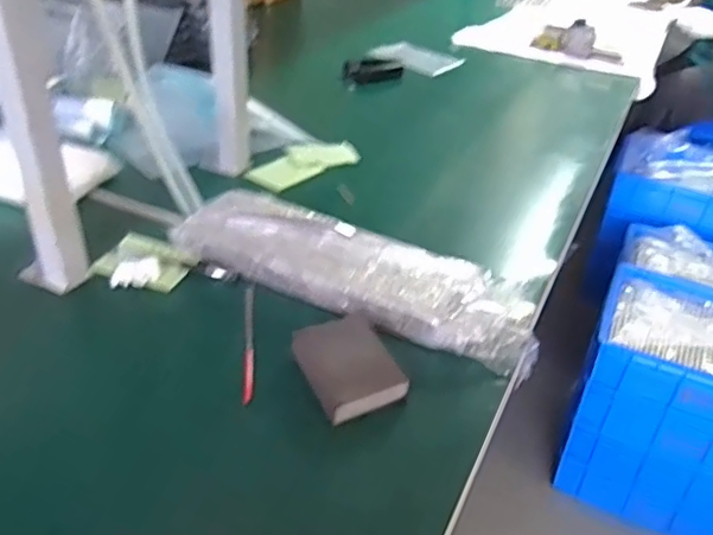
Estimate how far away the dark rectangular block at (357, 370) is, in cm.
60.2
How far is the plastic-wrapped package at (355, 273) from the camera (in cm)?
70.9
